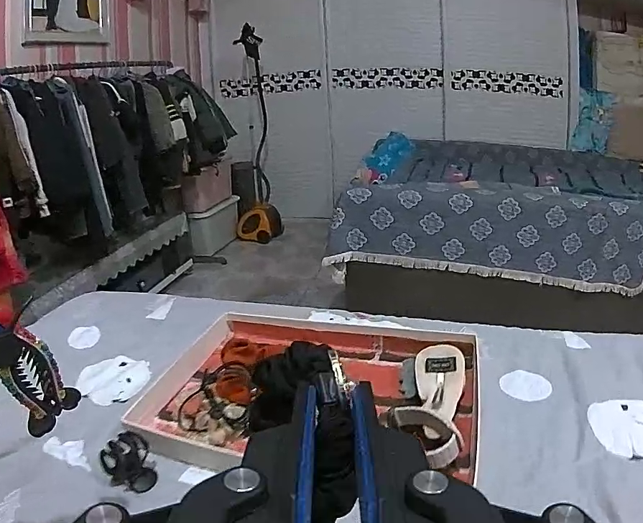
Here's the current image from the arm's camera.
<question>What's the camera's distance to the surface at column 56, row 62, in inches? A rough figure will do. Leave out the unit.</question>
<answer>76</answer>
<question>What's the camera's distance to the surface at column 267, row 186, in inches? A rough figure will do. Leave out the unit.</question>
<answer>139</answer>
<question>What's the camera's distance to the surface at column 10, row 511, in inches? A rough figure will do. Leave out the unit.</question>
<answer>11</answer>
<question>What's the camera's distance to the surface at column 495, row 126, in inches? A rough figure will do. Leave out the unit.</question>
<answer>125</answer>
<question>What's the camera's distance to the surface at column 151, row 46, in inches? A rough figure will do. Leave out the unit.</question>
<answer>110</answer>
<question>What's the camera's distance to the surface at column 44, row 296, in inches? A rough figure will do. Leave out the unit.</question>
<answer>63</answer>
